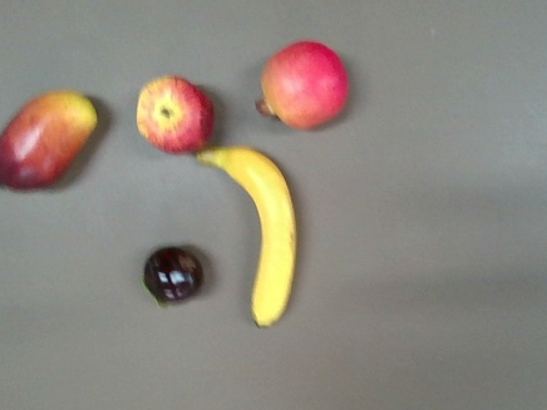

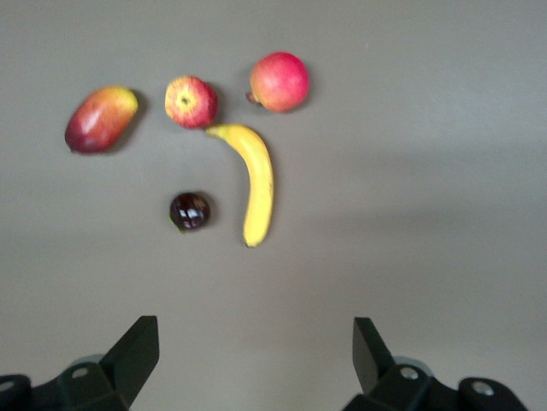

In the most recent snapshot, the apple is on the left.
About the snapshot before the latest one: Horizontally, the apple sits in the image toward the left.
